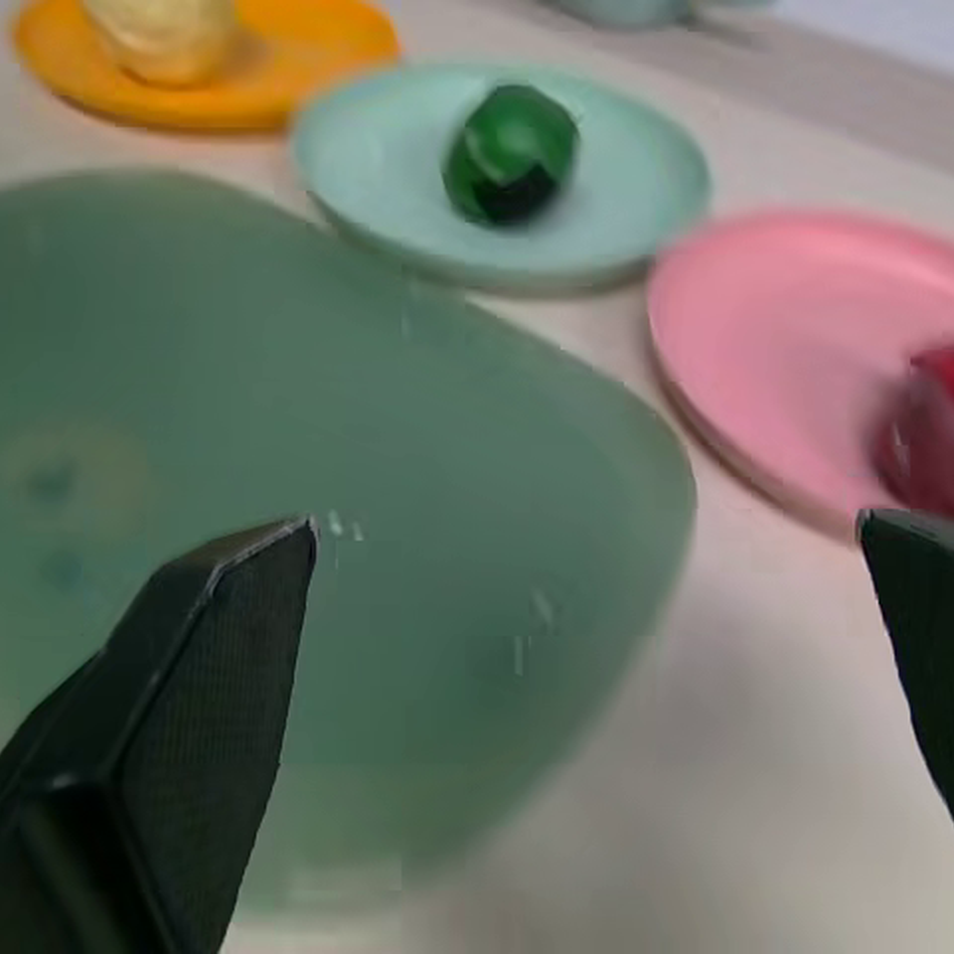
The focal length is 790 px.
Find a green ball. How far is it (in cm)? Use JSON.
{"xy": [513, 154], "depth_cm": 32.3}
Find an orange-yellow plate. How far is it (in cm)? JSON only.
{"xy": [311, 44], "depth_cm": 45.2}
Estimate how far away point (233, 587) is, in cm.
7.6
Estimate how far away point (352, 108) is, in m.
0.394
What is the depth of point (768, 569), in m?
0.238
